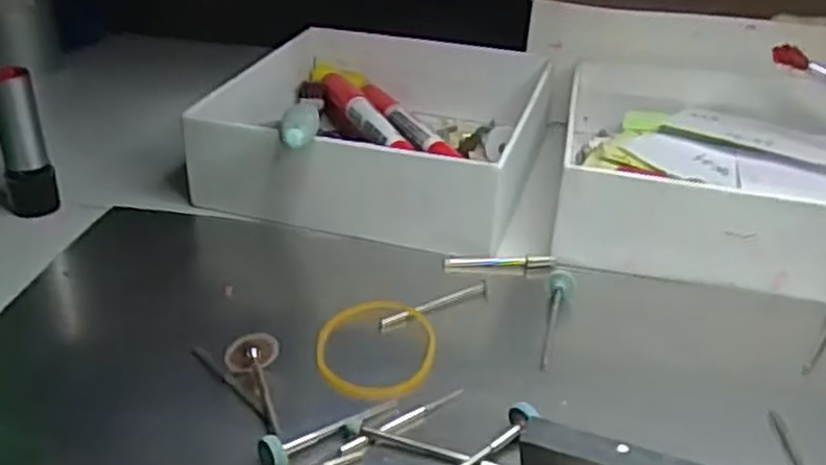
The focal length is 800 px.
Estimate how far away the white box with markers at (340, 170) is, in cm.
36.8
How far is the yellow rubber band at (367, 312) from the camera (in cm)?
25.6
